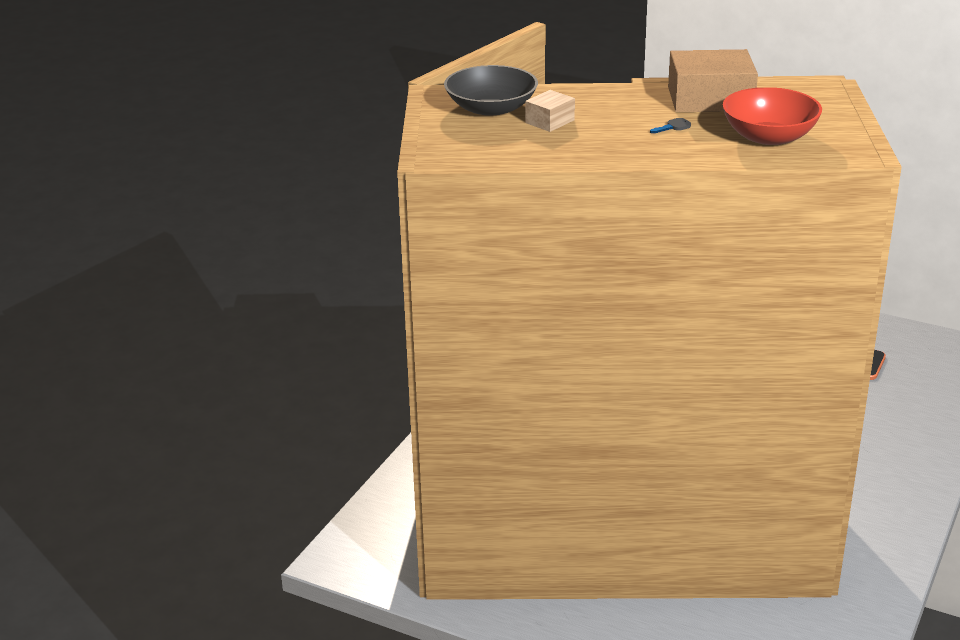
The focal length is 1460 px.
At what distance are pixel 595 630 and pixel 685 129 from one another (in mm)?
594

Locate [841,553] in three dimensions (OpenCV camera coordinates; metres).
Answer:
(0.424, 0.274, 1.711)

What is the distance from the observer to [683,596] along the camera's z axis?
1.744m

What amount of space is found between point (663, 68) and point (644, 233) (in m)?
1.178

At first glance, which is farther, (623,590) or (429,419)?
(623,590)

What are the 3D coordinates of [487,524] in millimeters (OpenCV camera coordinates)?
(9, 237, 1689)

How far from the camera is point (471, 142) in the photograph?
59.57 inches

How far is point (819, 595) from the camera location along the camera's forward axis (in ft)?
5.712

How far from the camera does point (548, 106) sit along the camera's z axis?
1525mm

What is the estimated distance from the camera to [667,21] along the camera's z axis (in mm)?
2547

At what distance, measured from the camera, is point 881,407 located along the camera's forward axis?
2.071 metres

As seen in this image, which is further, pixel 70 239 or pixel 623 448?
pixel 70 239

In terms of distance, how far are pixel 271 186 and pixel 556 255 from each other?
3152mm

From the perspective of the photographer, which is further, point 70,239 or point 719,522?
point 70,239

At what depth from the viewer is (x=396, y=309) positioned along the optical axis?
3.908 meters

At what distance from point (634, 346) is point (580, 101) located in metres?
0.276

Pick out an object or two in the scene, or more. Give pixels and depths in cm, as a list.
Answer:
- bowl (491, 88): 161.4 cm

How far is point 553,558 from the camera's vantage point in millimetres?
1715
